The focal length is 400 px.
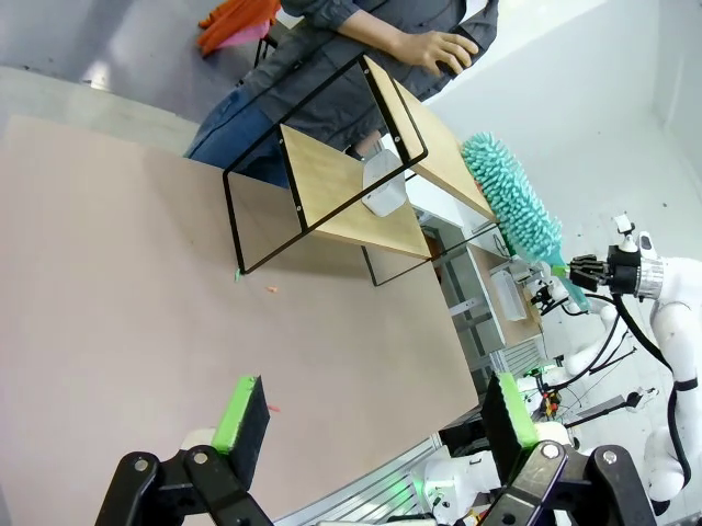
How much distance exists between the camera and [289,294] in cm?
70.9

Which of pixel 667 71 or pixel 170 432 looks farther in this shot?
pixel 667 71

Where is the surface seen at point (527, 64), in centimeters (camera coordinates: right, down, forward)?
(103.8, -121.0, 197.3)

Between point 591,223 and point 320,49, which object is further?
point 591,223

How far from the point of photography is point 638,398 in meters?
1.734

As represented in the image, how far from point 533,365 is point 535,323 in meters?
0.298

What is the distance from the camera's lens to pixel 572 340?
119.61 inches

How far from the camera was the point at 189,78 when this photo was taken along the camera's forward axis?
1.862 metres

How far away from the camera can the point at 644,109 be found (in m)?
2.631

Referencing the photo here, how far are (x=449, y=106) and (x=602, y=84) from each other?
126.9cm

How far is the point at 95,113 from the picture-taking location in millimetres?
1310

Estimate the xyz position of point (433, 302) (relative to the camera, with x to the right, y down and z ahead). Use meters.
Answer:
(0.249, 0.103, 1.178)

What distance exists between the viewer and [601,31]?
5.673ft

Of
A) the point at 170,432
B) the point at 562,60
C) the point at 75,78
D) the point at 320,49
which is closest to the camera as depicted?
the point at 170,432

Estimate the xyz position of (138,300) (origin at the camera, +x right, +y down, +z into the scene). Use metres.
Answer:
(-0.281, 0.042, 0.474)

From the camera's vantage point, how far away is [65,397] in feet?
1.133

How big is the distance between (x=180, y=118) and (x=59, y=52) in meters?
0.708

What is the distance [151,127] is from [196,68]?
0.651m

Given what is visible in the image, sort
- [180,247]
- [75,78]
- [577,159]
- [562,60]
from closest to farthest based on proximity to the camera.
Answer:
[180,247] < [75,78] < [562,60] < [577,159]

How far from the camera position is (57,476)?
29.6 centimetres

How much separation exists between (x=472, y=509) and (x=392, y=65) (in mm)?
1161

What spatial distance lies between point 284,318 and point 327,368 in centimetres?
12.2

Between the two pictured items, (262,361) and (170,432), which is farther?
(262,361)
